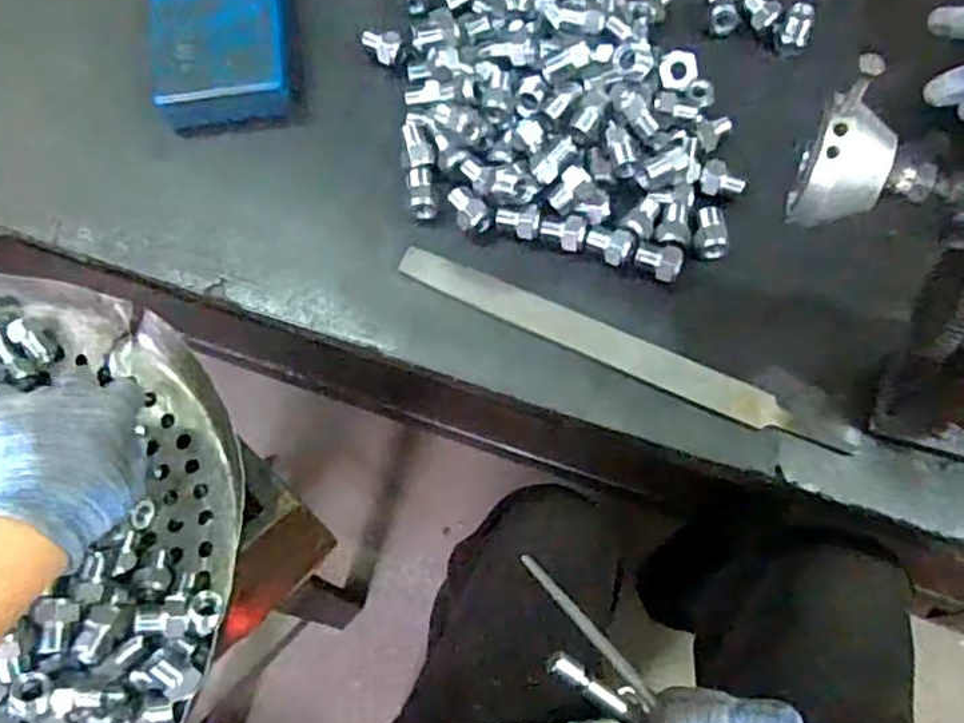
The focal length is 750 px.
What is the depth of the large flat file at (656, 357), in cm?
46.6
